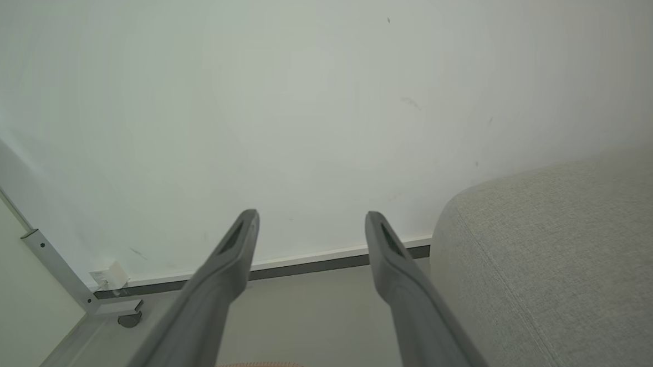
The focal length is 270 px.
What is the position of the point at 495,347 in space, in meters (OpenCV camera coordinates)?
(0.165, 0.160, 0.251)

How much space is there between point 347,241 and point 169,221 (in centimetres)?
53.3

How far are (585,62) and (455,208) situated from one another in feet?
1.420

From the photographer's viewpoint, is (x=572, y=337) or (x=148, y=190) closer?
(x=572, y=337)

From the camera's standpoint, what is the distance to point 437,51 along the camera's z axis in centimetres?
55.1

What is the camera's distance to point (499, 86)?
57.0cm

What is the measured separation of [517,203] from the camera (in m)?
0.343

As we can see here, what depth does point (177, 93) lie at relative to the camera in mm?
618

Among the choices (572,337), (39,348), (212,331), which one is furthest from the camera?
(39,348)

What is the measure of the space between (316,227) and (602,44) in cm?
72.1

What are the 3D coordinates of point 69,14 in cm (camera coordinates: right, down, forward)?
(-56.2, -37.2, 55.5)

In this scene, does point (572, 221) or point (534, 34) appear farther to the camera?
point (534, 34)

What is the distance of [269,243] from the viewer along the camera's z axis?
78.8 centimetres

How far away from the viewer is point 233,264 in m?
0.079

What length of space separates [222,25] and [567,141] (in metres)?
0.785

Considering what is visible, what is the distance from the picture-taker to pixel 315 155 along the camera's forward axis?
660 mm

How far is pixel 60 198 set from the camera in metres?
0.770

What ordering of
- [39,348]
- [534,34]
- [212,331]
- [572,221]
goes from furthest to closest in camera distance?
[39,348]
[534,34]
[572,221]
[212,331]

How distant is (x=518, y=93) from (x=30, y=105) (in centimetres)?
117.3

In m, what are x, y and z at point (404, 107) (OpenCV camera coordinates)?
(0.167, -0.163, 0.601)

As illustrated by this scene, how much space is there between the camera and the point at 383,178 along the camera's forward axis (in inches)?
26.58

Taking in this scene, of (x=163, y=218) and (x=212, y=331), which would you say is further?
(x=163, y=218)

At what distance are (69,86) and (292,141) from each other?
0.565 m
